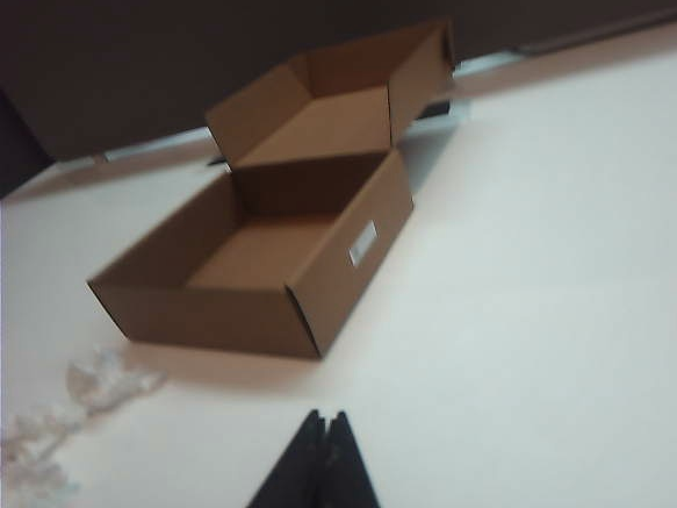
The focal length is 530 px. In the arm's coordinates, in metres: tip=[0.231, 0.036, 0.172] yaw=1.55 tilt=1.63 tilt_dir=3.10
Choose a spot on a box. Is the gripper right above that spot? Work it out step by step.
Box: pixel (261, 264)
Going straight down, the gripper lands: below the image
Error right in the image ≈ -0.152 m
Error up in the image ≈ 0.342 m
Image right, in the arm's axes = (cos(yaw), sin(yaw)) = (cos(1.55), sin(1.55)) = (0.021, 1.000)
Image up, in the arm's axes = (-sin(yaw), cos(yaw)) = (-1.000, 0.021)
Move = error right * image right + error up * image up = -0.152 * (0.021, 1.000) + 0.342 * (-1.000, 0.021) = (-0.345, -0.145) m
Goal = tip + move = (0.231, 0.036) + (-0.345, -0.145) = (-0.114, -0.109) m
Length of the move = sqrt((-0.345)^2 + (-0.145)^2) = 0.374 m
Lined up (within 0.02 m)? 0.374 >= 0.02, so no
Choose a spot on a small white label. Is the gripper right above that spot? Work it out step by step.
Small white label: pixel (365, 240)
Going straight down, the gripper lands: below the image
Error right in the image ≈ -0.041 m
Error up in the image ≈ 0.284 m
Image right, in the arm's axes = (cos(yaw), sin(yaw)) = (cos(1.55), sin(1.55)) = (0.021, 1.000)
Image up, in the arm's axes = (-sin(yaw), cos(yaw)) = (-1.000, 0.021)
Move = error right * image right + error up * image up = -0.041 * (0.021, 1.000) + 0.284 * (-1.000, 0.021) = (-0.285, -0.035) m
Goal = tip + move = (0.231, 0.036) + (-0.285, -0.035) = (-0.054, 0.001) m
Length of the move = sqrt((-0.285)^2 + (-0.035)^2) = 0.287 m
Lined up (within 0.02 m)? 0.287 >= 0.02, so no
